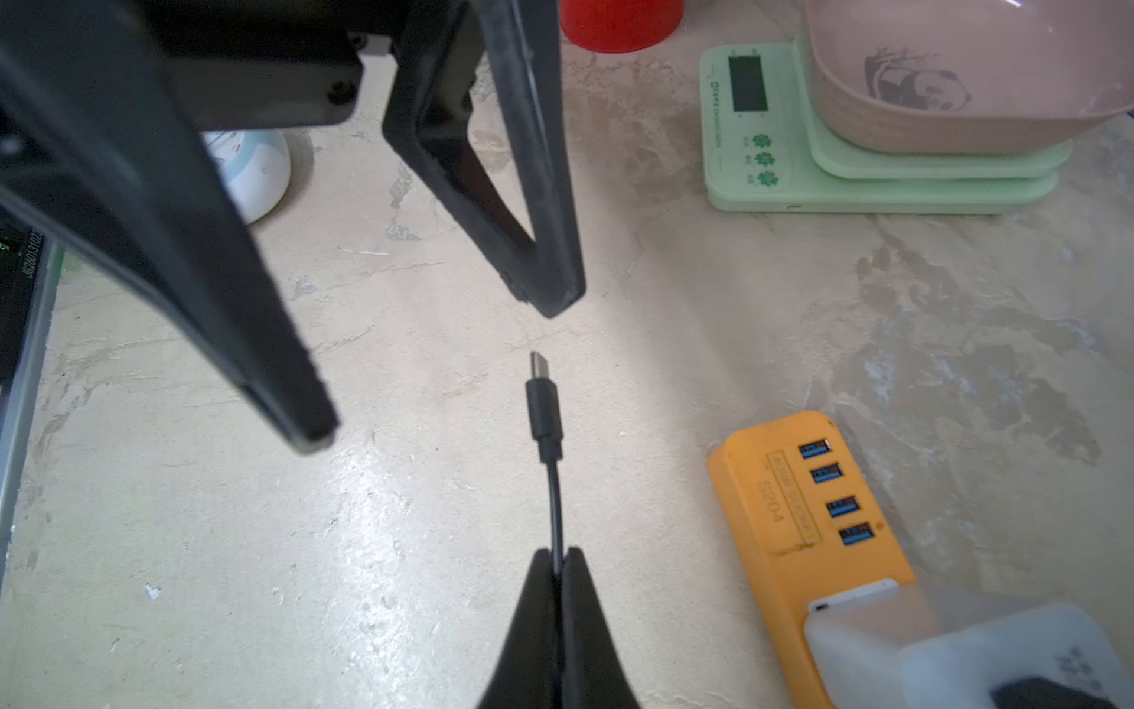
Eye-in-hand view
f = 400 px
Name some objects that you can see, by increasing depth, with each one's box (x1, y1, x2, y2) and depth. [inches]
orange power strip: [708, 411, 915, 709]; 6.2 in
green kitchen scale: [700, 40, 1071, 214]; 9.6 in

